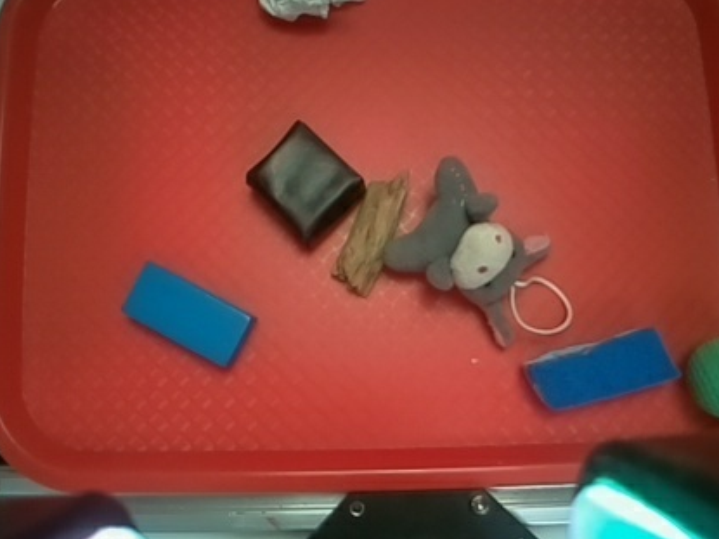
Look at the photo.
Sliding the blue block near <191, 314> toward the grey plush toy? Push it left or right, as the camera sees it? right
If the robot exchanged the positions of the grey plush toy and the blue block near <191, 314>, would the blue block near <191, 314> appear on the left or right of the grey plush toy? right
